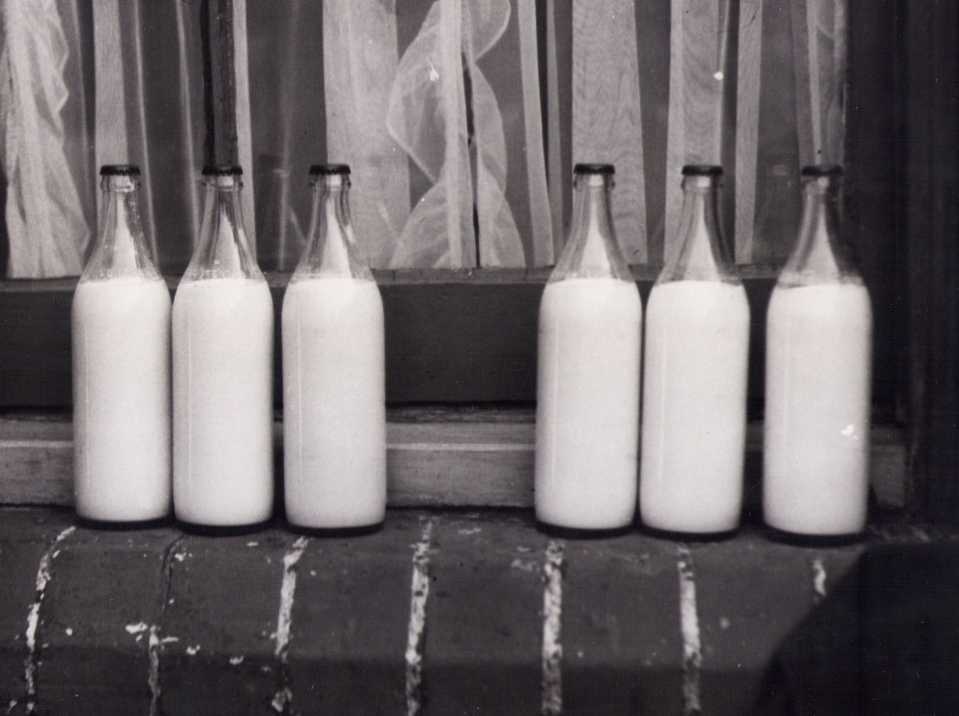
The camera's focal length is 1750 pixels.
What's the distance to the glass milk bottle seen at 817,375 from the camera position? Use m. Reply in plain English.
Estimated at 1.27 m.
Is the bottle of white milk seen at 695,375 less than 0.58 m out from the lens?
no
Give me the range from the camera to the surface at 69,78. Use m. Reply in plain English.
About 1.46 m.
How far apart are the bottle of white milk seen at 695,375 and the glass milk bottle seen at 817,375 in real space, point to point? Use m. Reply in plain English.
Looks like 0.09 m.
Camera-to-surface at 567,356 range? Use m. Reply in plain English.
Maybe 1.29 m.
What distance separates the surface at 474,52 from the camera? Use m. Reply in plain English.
Depth: 1.41 m.
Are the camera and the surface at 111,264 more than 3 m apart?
no
